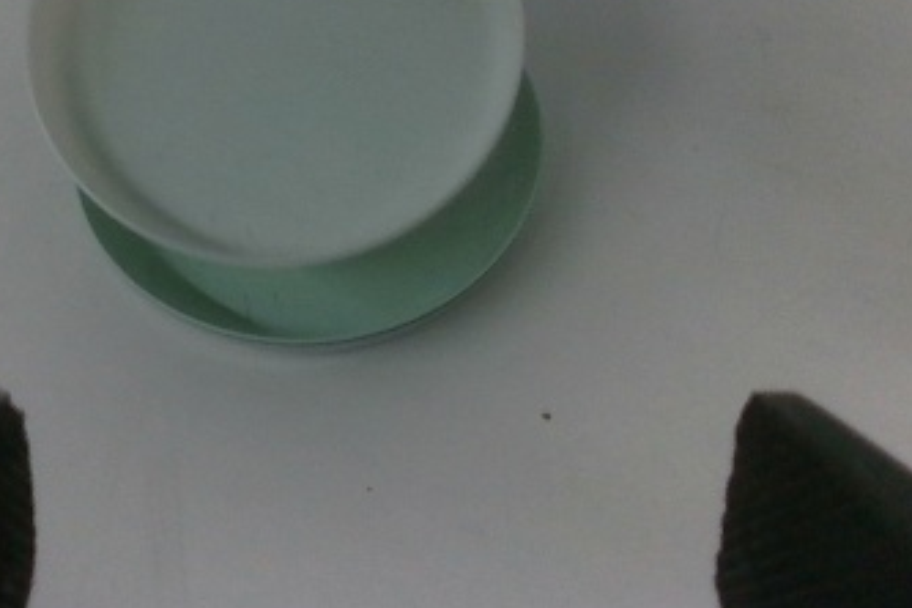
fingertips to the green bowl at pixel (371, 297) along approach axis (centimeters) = 31.7
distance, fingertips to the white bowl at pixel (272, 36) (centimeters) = 37.4
